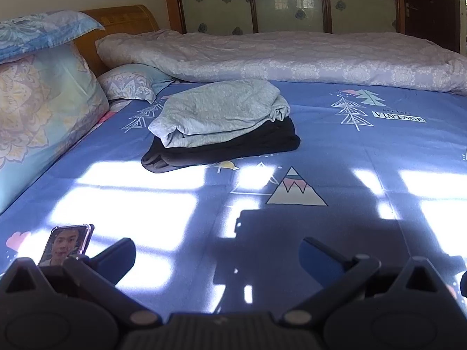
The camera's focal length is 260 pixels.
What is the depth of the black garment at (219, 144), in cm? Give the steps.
Real span ≈ 29.5 cm
Opposite edges: (142, 156), (295, 134)
Apparent span = sqrt((295 - 142)^2 + (156 - 134)^2) = 155 px
Depth = focal length * real span / apparent span = 260 * 29.5 / 155 = 49.5 cm
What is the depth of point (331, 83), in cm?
83.4
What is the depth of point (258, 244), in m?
0.31
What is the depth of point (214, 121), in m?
0.47
